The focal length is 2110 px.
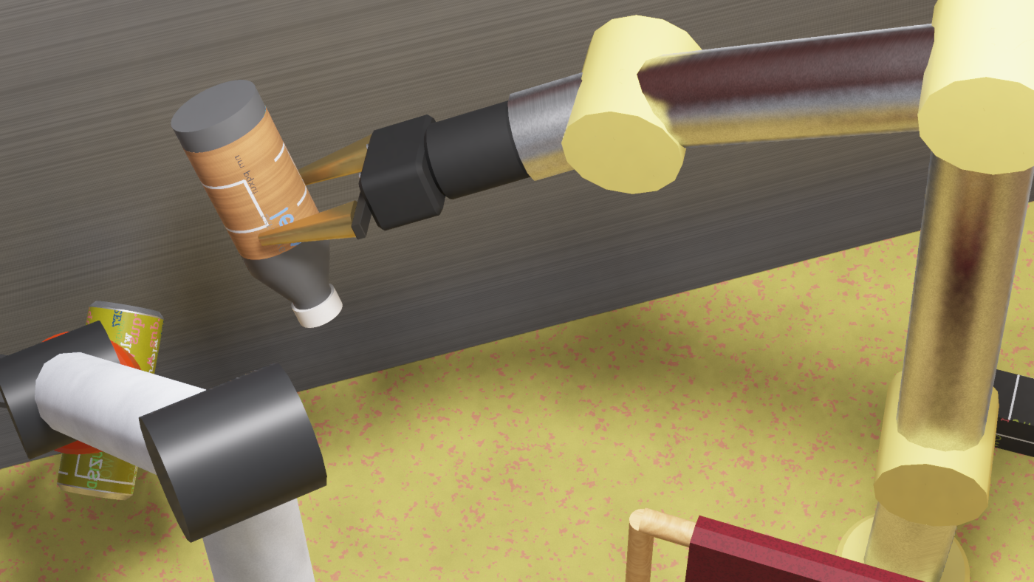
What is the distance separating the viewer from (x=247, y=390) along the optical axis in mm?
904

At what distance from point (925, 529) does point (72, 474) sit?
579mm

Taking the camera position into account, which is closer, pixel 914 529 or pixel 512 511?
pixel 914 529

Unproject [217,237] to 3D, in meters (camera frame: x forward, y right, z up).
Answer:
(1.523, -0.216, 0.039)

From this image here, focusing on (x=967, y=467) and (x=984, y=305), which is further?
(x=967, y=467)

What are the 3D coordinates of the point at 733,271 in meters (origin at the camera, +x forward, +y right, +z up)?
(1.759, 0.180, 0.016)

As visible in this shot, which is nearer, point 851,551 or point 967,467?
point 967,467

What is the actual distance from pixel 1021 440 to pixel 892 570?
187 millimetres

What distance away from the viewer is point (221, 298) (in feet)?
5.18

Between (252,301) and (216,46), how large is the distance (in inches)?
10.90

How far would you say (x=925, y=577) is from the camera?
4.732 ft

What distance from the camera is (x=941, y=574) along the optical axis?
4.777 feet

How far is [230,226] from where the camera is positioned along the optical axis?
4.268 feet

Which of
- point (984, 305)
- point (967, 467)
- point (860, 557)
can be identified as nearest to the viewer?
point (984, 305)

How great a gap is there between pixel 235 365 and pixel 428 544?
23.1 cm

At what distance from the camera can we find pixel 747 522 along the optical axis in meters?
1.54

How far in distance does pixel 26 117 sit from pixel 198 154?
0.543 feet

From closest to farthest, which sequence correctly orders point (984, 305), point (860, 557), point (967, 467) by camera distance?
1. point (984, 305)
2. point (967, 467)
3. point (860, 557)

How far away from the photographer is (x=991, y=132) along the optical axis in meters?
1.06

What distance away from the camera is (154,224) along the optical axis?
149.2cm

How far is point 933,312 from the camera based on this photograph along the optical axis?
1211 millimetres

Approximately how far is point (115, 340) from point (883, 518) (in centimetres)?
53.8

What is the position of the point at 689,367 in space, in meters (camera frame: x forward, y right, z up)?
(1.625, 0.133, -0.059)
